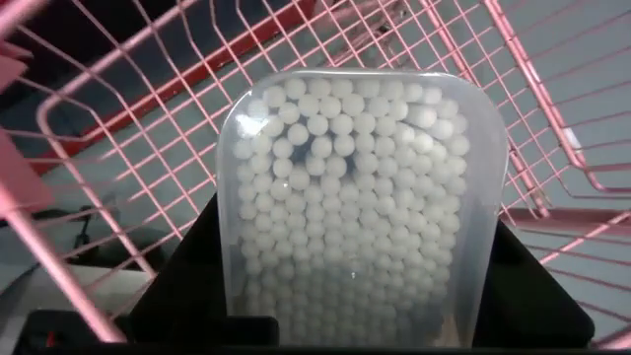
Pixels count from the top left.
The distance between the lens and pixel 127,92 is 791 millimetres.
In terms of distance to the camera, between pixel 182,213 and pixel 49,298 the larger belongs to pixel 182,213.
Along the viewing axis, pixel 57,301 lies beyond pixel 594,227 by 361 millimetres.
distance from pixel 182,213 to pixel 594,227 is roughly 872 millimetres
